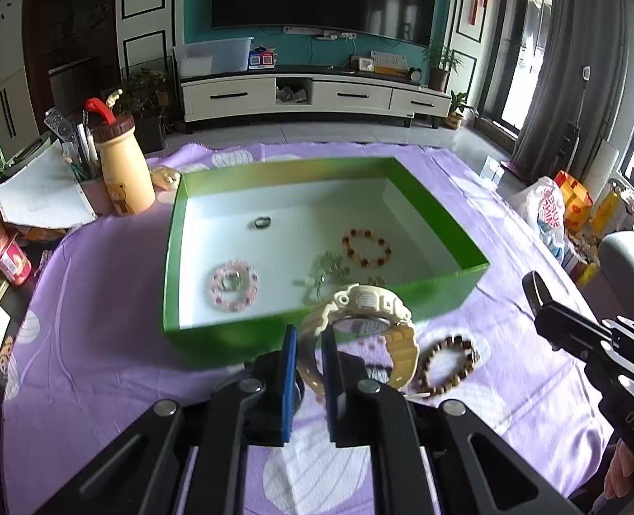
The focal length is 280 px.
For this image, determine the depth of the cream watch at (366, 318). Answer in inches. 5.2 in
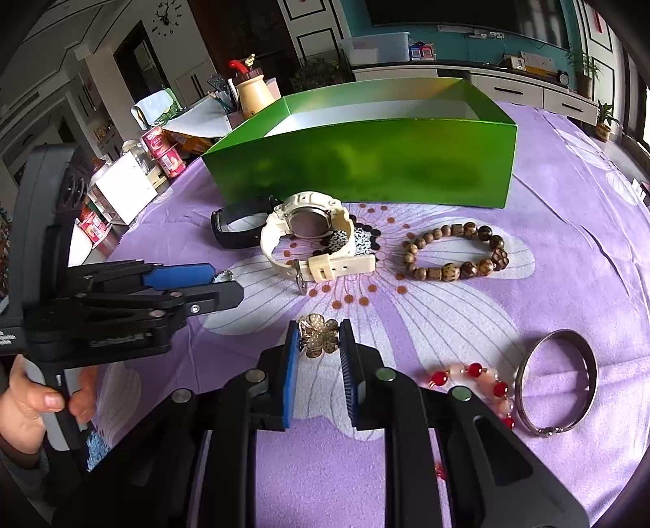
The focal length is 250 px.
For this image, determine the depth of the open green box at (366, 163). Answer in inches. 6.9 in
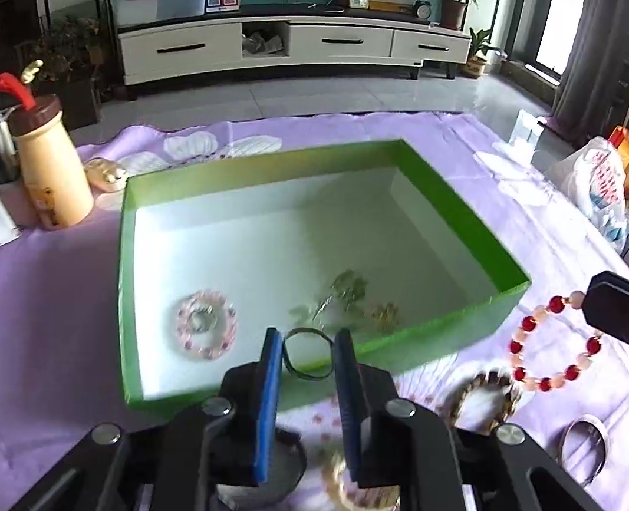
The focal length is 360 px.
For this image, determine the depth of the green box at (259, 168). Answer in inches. 12.8 in
